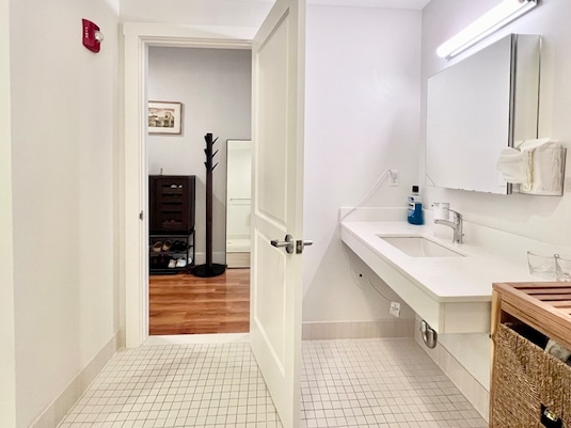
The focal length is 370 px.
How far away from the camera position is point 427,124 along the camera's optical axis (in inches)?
88.0

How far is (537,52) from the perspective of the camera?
1426 millimetres

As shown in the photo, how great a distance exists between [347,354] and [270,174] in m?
1.26

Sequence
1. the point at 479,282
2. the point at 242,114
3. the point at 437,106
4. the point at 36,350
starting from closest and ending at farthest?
the point at 479,282 → the point at 36,350 → the point at 437,106 → the point at 242,114

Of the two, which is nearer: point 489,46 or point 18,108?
point 18,108

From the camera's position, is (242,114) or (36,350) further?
(242,114)

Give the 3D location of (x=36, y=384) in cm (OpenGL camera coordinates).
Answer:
(-101, -70, -152)

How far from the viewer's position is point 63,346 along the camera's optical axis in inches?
67.5

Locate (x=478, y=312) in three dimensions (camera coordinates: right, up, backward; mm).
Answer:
(605, -306, -1153)

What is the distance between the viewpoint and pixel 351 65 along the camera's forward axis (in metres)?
2.38

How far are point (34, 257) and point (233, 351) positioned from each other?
133 cm

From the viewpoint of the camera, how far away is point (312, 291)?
8.19 ft

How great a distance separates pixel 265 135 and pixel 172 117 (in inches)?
107

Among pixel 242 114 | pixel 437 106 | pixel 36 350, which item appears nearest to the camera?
pixel 36 350

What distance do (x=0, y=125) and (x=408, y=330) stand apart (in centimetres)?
251

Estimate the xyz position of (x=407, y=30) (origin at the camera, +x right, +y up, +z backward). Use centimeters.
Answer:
(81, 122, -240)

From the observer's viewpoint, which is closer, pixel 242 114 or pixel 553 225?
pixel 553 225

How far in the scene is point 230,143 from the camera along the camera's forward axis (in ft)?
14.4

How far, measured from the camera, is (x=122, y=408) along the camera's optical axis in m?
1.80

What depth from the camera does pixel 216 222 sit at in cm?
452

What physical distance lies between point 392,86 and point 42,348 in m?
2.40

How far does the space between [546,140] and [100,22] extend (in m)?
2.25

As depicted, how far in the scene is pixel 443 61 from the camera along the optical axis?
213cm
